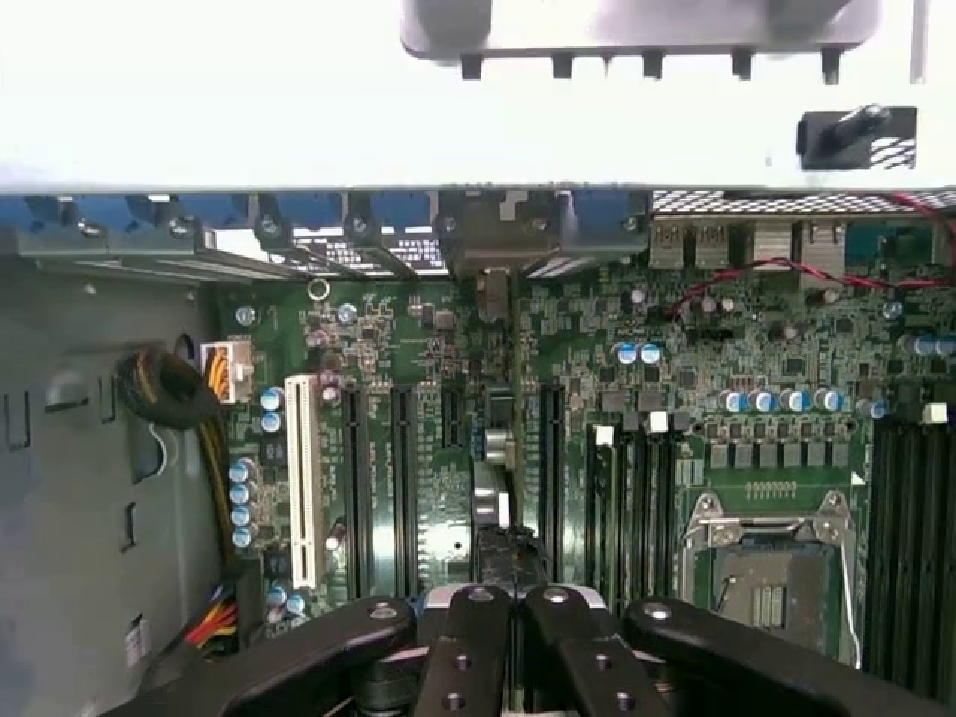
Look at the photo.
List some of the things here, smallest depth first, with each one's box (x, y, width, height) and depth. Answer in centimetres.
- white expansion slot: [284, 375, 40, 214], 23.0 cm
- blue silver capacitor: [639, 342, 23, 24], 23.6 cm
- blue silver capacitor: [617, 342, 21, 24], 23.6 cm
- blue silver capacitor: [260, 387, 24, 25], 23.7 cm
- blue silver capacitor: [260, 412, 22, 21], 23.7 cm
- black memory slot: [539, 384, 26, 199], 23.8 cm
- blue silver capacitor: [227, 457, 31, 27], 23.8 cm
- blue silver capacitor: [229, 484, 22, 22], 23.8 cm
- blue silver capacitor: [230, 505, 21, 22], 23.8 cm
- blue silver capacitor: [718, 390, 29, 24], 23.9 cm
- blue silver capacitor: [232, 526, 22, 22], 23.9 cm
- blue silver capacitor: [748, 390, 27, 22], 23.9 cm
- blue silver capacitor: [780, 390, 30, 22], 23.9 cm
- blue silver capacitor: [814, 388, 28, 24], 24.0 cm
- blue silver capacitor: [856, 399, 33, 21], 24.1 cm
- black memory slot: [391, 387, 29, 209], 24.1 cm
- green circuit board: [220, 260, 736, 402], 24.2 cm
- blue silver capacitor: [266, 586, 22, 22], 24.5 cm
- blue silver capacitor: [285, 593, 21, 22], 24.6 cm
- black memory slot: [342, 387, 31, 212], 24.7 cm

